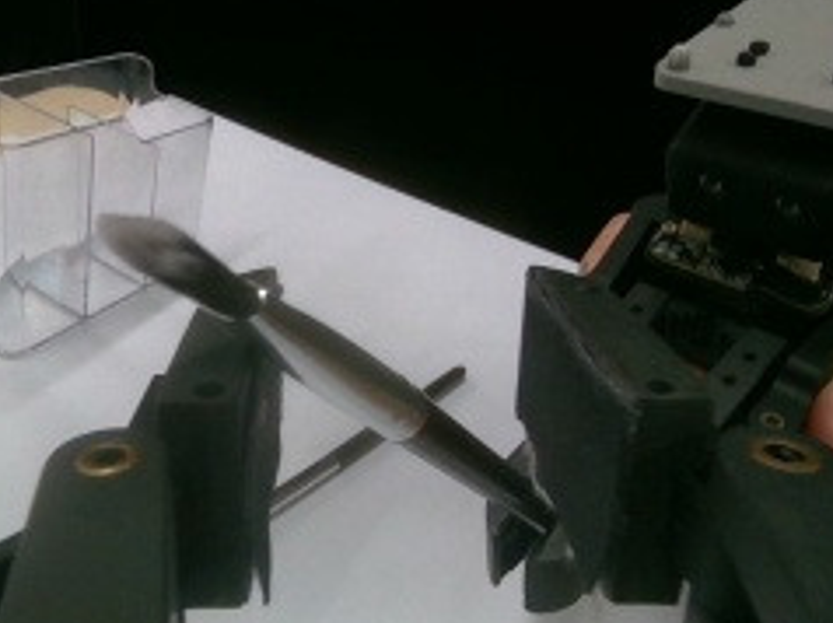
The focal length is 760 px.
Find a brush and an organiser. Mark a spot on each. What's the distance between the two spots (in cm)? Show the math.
Brush: at (358, 379), depth ~ 8.5 cm
Organiser: at (50, 194), depth ~ 30.4 cm
Difference across the image ~ 12.4 cm
Depth difference = 30.4 - 8.5 = 21.9 cm
Straight-line distance = sqrt(difference across the image**2 + depth difference**2) = sqrt(12.4**2 + 21.9**2) = 25.2 cm
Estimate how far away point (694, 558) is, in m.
0.07
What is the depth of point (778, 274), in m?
0.20
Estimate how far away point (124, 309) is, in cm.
37.5
